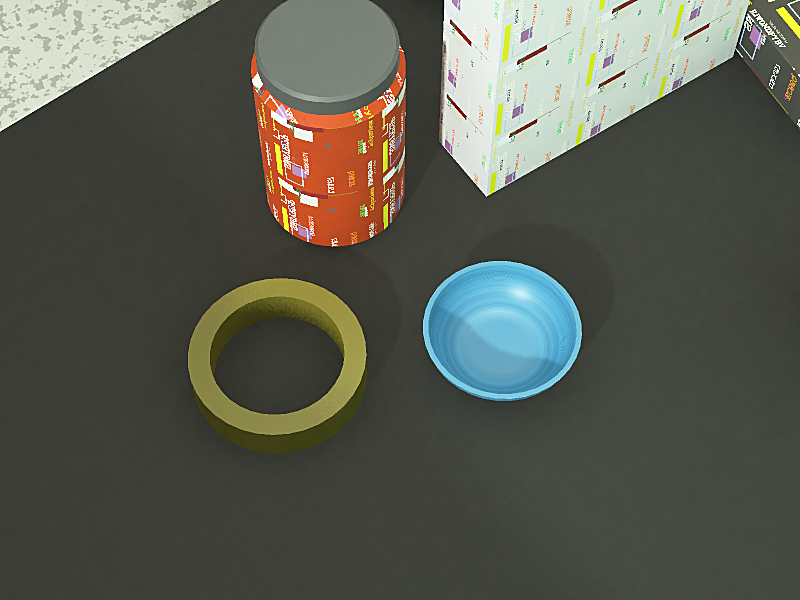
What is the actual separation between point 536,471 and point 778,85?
1.022 feet

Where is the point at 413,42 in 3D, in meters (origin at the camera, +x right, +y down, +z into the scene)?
(0.009, -0.171, 0.992)

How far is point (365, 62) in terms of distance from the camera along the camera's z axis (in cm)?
80.0

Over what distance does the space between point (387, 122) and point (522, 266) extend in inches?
4.76

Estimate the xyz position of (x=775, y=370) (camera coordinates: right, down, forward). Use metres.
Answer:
(0.217, 0.041, 0.866)

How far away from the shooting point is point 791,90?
94.5cm

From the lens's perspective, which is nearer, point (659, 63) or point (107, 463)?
point (107, 463)

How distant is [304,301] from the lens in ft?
2.830

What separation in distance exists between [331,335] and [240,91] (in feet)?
0.636

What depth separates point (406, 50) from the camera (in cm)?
98.8

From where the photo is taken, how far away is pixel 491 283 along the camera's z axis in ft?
2.885

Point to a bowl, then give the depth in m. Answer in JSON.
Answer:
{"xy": [502, 330], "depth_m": 0.875}

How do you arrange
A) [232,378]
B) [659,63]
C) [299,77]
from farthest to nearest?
[659,63] > [232,378] > [299,77]

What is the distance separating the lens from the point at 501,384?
85.6cm

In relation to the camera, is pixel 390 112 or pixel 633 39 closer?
pixel 390 112

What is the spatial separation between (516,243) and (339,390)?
0.156 m

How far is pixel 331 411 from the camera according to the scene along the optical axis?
0.825 meters

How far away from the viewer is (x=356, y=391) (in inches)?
32.87
